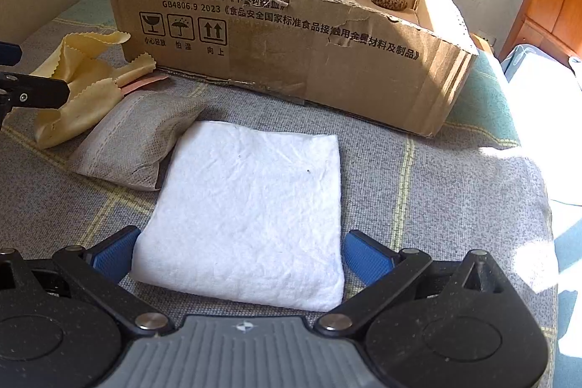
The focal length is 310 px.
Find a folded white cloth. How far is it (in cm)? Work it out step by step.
Position in the image: (251, 210)
Edge pixels: (156, 203), (340, 225)
Size in pixels = √((340 − 156)² + (225 − 203)²) = 185 px
Actual size ≈ 9.5 cm
Distance from the camera = focal length × actual size / size in pixels = 310 × 9.5 / 185 = 15.9 cm
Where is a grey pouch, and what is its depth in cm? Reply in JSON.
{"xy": [133, 139], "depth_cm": 16.7}
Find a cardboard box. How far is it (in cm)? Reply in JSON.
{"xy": [297, 55], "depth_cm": 18.3}
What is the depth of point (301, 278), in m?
0.130
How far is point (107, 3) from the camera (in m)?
0.330
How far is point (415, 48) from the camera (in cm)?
14.7
